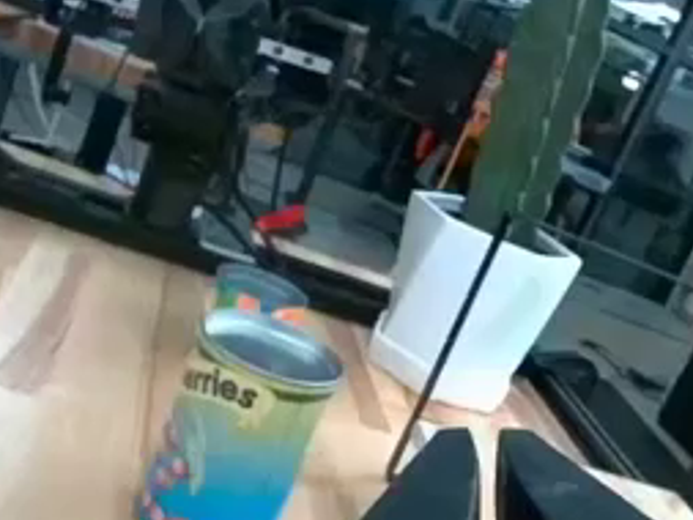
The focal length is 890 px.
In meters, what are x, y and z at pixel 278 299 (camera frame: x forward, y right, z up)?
(0.597, -0.044, -0.027)

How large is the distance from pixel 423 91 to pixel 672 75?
5.016 feet

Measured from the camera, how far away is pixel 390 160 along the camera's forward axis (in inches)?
195.67

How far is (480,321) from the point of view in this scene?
0.670 meters

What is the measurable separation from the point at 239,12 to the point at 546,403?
17.19 inches

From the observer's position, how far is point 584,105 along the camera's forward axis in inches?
26.40

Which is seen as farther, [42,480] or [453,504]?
[42,480]

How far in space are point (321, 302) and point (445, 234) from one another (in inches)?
6.67

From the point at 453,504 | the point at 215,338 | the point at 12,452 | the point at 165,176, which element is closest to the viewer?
the point at 453,504

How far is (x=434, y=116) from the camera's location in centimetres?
451.8

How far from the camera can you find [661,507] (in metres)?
0.560

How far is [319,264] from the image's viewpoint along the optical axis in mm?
857

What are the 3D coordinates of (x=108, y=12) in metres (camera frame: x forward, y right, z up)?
(0.596, -0.150, 0.156)

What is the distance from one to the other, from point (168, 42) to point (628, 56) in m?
4.836

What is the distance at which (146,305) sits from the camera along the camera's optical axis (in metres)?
0.648

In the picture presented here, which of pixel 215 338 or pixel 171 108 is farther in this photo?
pixel 171 108

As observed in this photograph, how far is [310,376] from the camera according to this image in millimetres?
379

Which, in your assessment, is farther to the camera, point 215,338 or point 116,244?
point 116,244

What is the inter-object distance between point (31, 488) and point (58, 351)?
0.146m

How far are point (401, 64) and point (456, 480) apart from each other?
4.545 meters

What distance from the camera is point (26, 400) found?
0.466 m

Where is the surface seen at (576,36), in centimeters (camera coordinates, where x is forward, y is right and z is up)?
(64.0, 16.4, 15.8)

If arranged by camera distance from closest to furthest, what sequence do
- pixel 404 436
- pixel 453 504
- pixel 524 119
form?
pixel 453 504 → pixel 404 436 → pixel 524 119
